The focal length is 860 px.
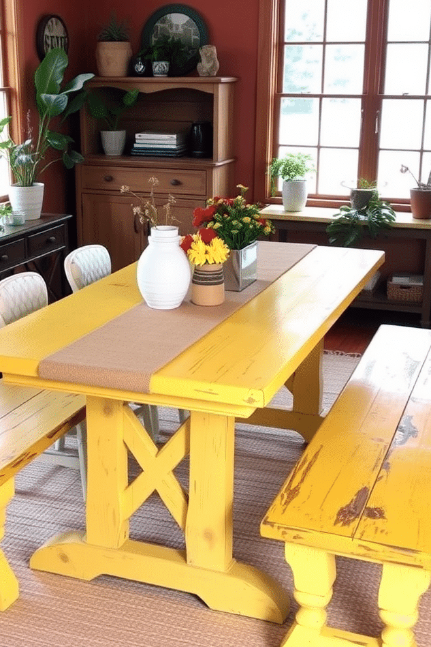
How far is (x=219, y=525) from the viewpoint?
264cm

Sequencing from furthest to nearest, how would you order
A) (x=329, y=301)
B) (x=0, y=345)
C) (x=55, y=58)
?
(x=55, y=58) → (x=329, y=301) → (x=0, y=345)

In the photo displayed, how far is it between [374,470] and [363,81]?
11.9ft

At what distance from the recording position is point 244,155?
5844mm

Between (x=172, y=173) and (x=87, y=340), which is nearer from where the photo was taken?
(x=87, y=340)

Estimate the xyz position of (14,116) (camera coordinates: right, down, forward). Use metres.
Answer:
(-1.25, -1.28, 5.24)

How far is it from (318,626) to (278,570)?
0.48 m

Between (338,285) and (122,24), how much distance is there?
3.28 metres

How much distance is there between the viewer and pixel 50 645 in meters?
2.51

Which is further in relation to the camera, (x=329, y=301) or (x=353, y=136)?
(x=353, y=136)

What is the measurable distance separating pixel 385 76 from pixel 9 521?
3.77 metres

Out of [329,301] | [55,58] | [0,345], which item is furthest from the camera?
[55,58]

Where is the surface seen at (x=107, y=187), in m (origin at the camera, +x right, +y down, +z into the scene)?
(-0.73, -0.91, 5.72)

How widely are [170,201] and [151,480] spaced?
0.93 m

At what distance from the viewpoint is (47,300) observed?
3387 mm

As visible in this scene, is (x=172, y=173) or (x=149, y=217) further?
(x=172, y=173)

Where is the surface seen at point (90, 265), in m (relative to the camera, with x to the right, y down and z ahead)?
(-0.54, -0.25, 3.69)

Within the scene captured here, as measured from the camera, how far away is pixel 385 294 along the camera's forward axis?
553 centimetres

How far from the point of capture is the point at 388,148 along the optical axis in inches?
221

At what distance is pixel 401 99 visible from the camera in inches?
216

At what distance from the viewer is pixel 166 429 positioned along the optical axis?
4.00 m

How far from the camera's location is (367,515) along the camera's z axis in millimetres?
2308

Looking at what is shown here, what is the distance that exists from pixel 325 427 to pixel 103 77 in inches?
140
